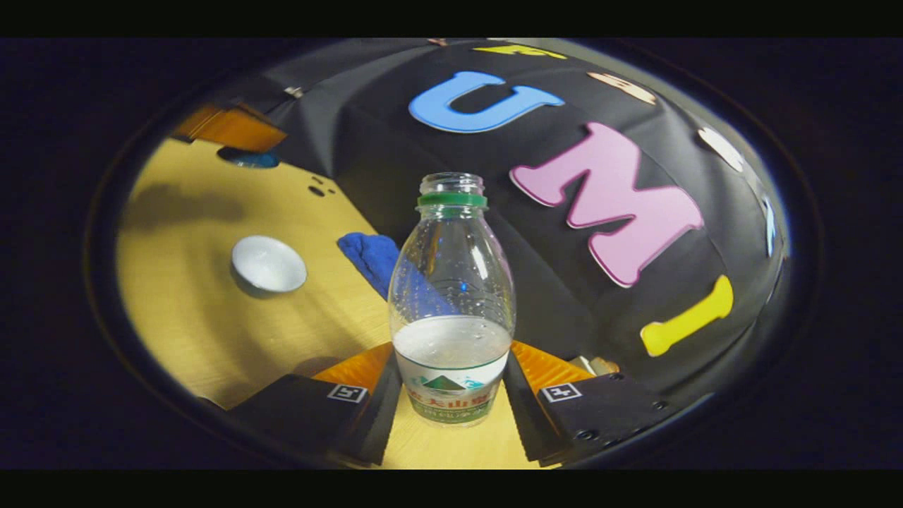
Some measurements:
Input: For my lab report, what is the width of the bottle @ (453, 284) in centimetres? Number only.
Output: 6
